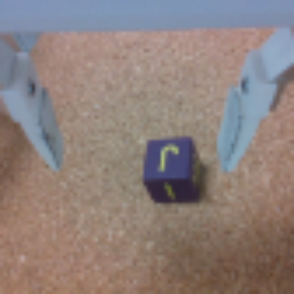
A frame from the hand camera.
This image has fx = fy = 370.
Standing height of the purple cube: 0.03 m
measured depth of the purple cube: 0.26 m
